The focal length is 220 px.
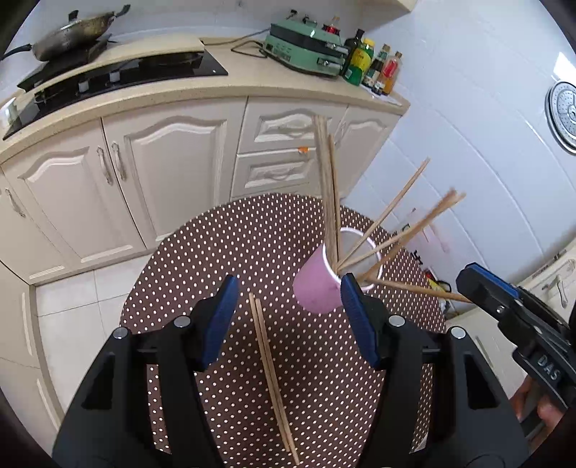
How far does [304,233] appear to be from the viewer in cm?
37.6

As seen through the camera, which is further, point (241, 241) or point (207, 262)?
point (241, 241)

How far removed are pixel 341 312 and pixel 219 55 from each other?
0.876 metres

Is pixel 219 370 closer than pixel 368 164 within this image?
Yes

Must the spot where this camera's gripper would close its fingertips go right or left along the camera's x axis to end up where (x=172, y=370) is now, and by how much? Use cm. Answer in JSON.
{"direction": "left", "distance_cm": 3.5}

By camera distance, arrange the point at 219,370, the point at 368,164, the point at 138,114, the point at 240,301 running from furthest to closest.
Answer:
the point at 368,164 > the point at 138,114 > the point at 240,301 > the point at 219,370

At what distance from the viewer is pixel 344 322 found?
29.9 cm

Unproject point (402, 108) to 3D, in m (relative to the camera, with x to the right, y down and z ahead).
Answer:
(0.546, -0.552, 0.868)

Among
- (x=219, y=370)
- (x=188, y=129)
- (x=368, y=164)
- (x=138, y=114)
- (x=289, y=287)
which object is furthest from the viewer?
(x=368, y=164)

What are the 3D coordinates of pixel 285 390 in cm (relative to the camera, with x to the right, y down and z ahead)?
(-0.5, 21.1, 22.1)

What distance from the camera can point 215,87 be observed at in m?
0.453

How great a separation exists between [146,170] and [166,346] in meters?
0.649

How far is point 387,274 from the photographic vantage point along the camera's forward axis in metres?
0.375

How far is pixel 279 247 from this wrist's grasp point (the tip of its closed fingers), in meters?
0.217

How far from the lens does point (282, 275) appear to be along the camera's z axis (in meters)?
0.318

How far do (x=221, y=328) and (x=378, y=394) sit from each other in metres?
0.308

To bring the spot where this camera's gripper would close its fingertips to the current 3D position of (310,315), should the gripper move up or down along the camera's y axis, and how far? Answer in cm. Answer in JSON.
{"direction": "down", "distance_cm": 9.6}

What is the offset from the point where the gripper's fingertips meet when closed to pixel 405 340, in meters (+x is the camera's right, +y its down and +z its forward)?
(0.040, 0.006, -0.069)

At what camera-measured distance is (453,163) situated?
0.772 meters

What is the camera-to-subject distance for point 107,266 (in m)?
0.800

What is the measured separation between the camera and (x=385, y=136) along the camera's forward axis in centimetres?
102.1

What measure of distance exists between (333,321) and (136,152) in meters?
0.613

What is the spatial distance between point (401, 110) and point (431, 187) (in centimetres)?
40.0

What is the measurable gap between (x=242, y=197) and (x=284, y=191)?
21.1 cm

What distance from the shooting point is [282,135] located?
28.38 inches

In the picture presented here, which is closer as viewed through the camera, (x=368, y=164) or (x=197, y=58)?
(x=197, y=58)

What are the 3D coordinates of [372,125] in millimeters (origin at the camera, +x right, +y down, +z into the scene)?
(381, -443, 899)
